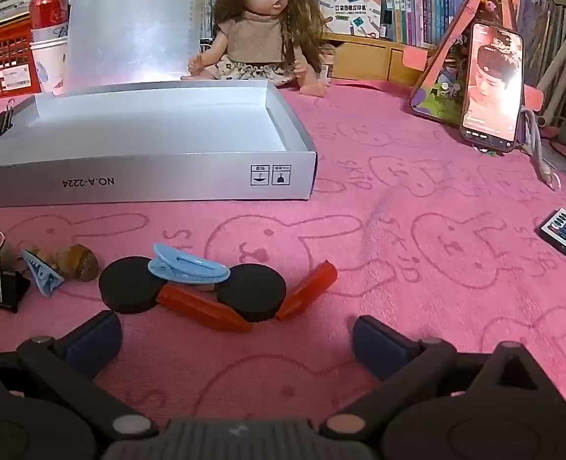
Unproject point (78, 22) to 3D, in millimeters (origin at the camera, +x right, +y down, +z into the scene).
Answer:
(-319, -339, 457)

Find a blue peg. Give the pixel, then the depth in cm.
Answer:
(189, 268), 16.7 cm

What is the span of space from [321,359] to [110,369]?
8.8 centimetres

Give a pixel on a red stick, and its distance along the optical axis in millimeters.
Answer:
(204, 304), 156 millimeters

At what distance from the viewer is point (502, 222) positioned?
263 mm

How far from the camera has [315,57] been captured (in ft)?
1.73

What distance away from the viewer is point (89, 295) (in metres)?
0.16

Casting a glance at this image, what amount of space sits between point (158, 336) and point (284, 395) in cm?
6.0

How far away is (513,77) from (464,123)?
0.328 ft

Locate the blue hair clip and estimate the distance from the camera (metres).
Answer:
(42,274), 0.152 metres

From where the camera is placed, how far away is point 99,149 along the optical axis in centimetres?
29.6

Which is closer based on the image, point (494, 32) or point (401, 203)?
point (401, 203)

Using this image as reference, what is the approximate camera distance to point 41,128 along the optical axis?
13.19 inches

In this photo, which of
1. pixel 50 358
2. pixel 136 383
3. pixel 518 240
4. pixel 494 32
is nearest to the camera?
pixel 50 358

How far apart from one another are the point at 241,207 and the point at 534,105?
1.530 feet

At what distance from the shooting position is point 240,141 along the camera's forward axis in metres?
0.33

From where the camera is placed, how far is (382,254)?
0.21 m

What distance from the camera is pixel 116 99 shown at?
15.13 inches

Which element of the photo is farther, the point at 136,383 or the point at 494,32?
the point at 494,32

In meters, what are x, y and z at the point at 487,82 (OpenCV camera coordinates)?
(0.266, -0.184, 0.387)
